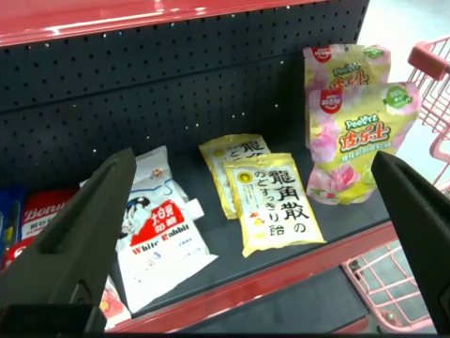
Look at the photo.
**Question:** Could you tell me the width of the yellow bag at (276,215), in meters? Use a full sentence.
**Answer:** From the image, the width of the yellow bag at (276,215) is estimated at 0.121 m.

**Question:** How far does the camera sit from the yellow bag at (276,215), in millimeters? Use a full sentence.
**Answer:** Along the camera's viewing axis, the yellow bag at (276,215) is 489 mm out.

